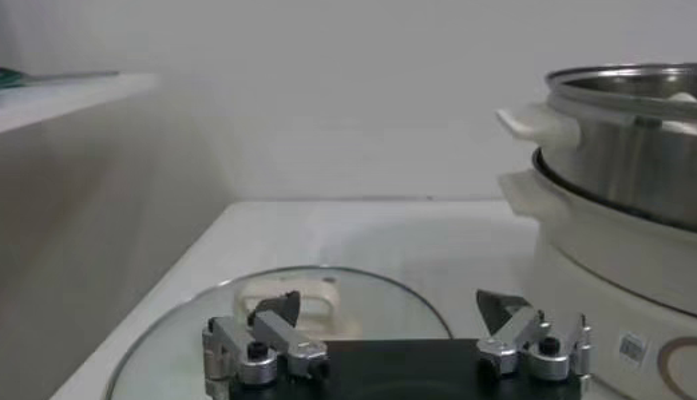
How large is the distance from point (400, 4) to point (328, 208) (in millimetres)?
309

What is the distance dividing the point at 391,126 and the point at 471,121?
11.9cm

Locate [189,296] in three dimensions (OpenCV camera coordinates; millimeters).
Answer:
(-169, 102, 476)

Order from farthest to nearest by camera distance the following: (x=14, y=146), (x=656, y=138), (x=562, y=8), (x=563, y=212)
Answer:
(x=14, y=146)
(x=562, y=8)
(x=563, y=212)
(x=656, y=138)

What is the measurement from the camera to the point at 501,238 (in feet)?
1.845

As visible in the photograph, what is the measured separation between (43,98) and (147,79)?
19.3 cm

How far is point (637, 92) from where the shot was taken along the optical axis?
1.372ft

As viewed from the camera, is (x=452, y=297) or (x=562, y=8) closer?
(x=452, y=297)

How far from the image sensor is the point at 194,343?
1.316ft

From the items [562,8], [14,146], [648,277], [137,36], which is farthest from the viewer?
[14,146]

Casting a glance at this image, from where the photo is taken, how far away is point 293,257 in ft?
1.778

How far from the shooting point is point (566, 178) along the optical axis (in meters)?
0.322

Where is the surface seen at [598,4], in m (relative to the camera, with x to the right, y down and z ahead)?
(0.338, -0.264, 0.572)

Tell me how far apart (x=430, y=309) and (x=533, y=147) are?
352mm

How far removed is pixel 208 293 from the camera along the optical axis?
0.474 metres

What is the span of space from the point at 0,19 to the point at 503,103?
0.741 metres

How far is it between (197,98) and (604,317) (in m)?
0.596

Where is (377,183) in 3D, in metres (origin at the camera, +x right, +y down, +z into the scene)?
(0.047, -0.025, 0.692)

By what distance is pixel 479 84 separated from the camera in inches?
24.58

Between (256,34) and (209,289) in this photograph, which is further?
(256,34)

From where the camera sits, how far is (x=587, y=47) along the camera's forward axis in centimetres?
59.3

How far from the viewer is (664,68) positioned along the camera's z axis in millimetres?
426

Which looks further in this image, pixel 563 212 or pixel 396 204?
pixel 396 204
